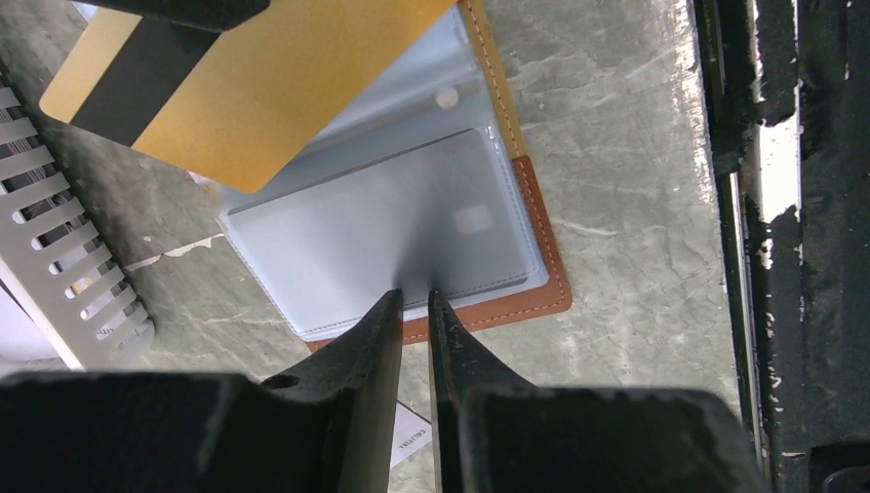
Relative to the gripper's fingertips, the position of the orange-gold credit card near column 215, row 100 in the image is higher.
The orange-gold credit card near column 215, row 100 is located 8.3 cm from the end effector's fingertips.
